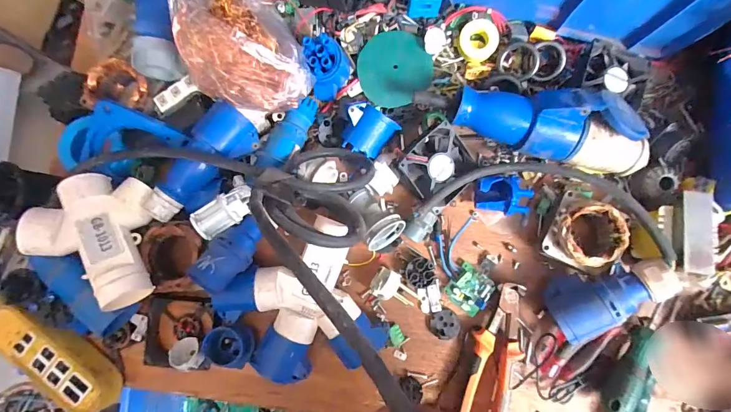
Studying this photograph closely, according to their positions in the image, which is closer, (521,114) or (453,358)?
(521,114)

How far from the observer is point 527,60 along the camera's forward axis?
17.89 inches

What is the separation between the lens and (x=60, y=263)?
0.381 meters

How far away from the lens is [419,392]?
17.42 inches

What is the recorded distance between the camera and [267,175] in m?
0.354

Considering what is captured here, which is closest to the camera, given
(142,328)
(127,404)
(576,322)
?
(576,322)

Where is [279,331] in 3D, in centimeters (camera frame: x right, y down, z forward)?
(-9.7, 14.1, 40.8)

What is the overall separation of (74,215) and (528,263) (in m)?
0.515

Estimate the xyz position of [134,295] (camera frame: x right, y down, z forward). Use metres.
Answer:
(-0.242, 0.094, 0.380)

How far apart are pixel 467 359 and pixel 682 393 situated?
271mm

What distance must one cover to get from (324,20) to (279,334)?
0.385m

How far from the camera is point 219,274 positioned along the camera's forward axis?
0.385 meters

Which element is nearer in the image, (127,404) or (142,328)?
(142,328)

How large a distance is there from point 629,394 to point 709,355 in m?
0.114

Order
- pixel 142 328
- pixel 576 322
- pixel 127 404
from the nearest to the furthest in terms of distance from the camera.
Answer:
pixel 576 322, pixel 142 328, pixel 127 404

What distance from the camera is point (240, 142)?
1.353 feet

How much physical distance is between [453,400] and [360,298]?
0.162m

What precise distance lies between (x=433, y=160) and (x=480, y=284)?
16.4 centimetres

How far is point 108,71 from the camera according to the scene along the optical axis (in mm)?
445

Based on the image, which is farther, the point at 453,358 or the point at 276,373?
the point at 453,358

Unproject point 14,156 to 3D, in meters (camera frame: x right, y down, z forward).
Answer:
(-0.730, -0.103, 0.753)

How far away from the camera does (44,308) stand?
0.402m

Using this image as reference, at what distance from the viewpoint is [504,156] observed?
1.515ft
